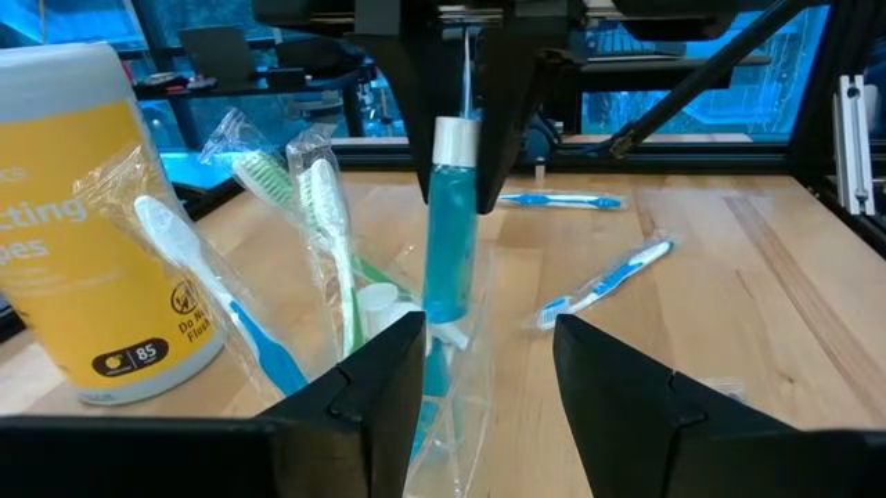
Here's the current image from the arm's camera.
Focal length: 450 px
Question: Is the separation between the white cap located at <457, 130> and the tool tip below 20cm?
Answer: yes

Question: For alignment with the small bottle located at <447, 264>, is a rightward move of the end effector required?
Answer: no

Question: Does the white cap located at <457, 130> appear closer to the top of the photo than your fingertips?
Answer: yes

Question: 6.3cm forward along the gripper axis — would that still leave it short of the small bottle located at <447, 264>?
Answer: yes

